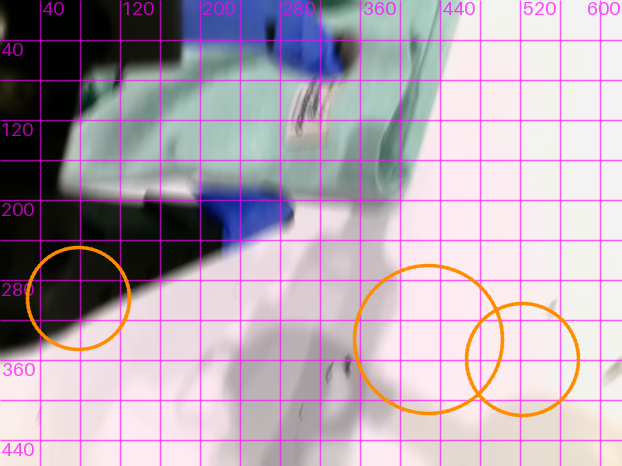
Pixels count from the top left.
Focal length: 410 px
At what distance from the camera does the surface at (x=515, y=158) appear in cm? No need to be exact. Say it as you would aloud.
Thirteen centimetres
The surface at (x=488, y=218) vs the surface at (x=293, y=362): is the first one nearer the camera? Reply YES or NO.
YES
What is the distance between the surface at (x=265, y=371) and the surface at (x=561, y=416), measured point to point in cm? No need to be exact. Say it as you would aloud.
Ten centimetres
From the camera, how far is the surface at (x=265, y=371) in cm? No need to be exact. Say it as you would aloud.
Sixteen centimetres
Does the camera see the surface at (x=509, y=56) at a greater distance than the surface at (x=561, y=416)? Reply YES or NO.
YES
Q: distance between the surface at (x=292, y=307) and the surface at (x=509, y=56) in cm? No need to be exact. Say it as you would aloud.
Twelve centimetres
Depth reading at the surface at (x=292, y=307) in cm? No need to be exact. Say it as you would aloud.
Sixteen centimetres
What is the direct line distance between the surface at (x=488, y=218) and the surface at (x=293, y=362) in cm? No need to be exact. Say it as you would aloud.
Nine centimetres
